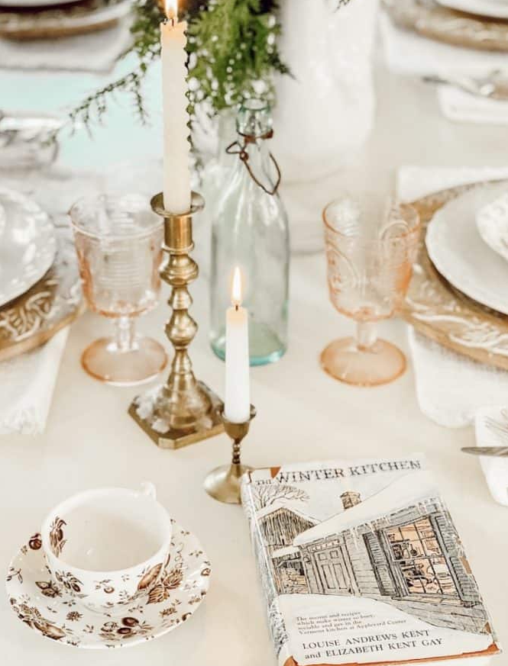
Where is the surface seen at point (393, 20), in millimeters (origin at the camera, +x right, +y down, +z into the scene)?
(262, -588, 1926)

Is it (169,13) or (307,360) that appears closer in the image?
(169,13)

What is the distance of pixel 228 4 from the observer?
1124mm

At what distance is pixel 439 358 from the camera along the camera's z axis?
1.12 meters

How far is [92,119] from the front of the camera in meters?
1.61

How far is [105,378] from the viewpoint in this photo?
111 cm

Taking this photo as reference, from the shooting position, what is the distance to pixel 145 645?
0.81 metres

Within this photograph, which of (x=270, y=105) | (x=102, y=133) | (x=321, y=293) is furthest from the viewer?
(x=102, y=133)

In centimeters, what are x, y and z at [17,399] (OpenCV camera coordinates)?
(-24, 7, 105)

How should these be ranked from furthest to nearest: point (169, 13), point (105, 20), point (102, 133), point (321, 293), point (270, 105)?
point (105, 20), point (102, 133), point (321, 293), point (270, 105), point (169, 13)

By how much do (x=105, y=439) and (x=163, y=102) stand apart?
0.35 m

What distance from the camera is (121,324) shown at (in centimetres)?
114

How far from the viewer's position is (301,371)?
3.72ft

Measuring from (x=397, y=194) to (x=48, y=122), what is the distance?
54 centimetres

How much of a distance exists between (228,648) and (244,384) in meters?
0.23

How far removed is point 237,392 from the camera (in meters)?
0.91

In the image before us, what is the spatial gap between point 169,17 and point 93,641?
0.51 m

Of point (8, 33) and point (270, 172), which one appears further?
point (8, 33)

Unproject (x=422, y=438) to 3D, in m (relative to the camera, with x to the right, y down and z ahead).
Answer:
(0.17, 0.11, 1.04)

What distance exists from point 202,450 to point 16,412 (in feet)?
0.63

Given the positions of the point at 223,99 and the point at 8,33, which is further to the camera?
the point at 8,33

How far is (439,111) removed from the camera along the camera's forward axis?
1.70m
